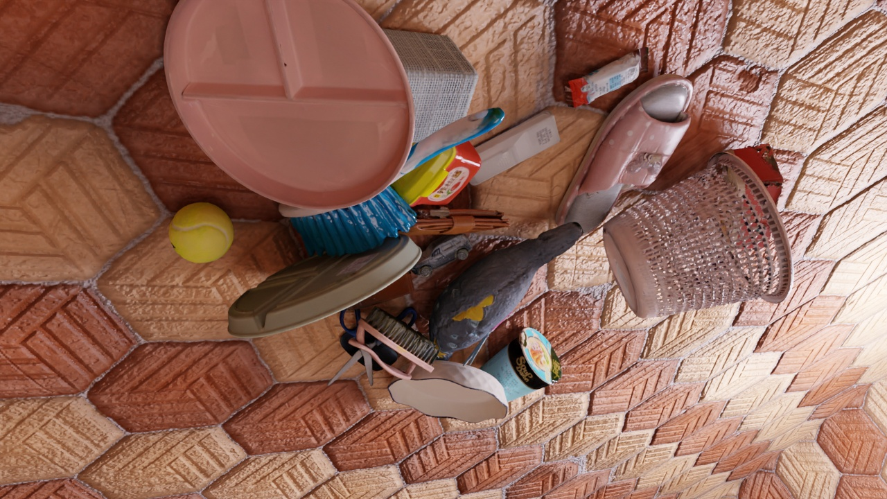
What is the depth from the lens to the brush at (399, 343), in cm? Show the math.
Edge pixels: (357, 324), (433, 370)
Physical size parallel to the image plane ≈ 12.7 cm
Apparent size = √((433 − 357)² + (370 − 324)²) = 89 px
Focal length ≈ 640 px
Distance = focal length × physical size ÷ apparent size = 640 × 12.7 ÷ 89 = 91.3 cm
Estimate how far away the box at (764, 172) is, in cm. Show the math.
Edge pixels: (725, 150), (777, 202)
Physical size parallel to the image plane ≈ 11.2 cm
Apparent size = √((777 − 725)² + (202 − 150)²) = 74 px
Distance = focal length × physical size ÷ apparent size = 640 × 11.2 ÷ 74 = 96.9 cm
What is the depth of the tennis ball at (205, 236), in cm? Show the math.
Edge pixels: (168, 232), (233, 232)
Physical size parallel to the image plane ≈ 7.0 cm
Apparent size = 233 − 168 = 65 px
Distance = focal length × physical size ÷ apparent size = 640 × 7.0 ÷ 65 = 68.9 cm
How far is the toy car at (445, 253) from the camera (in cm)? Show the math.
Edge pixels: (411, 270), (470, 242)
Physical size parallel to the image plane ≈ 8.8 cm
Apparent size = √((470 − 411)² + (270 − 242)²) = 65 px
Distance = focal length × physical size ÷ apparent size = 640 × 8.8 ÷ 65 = 86.6 cm
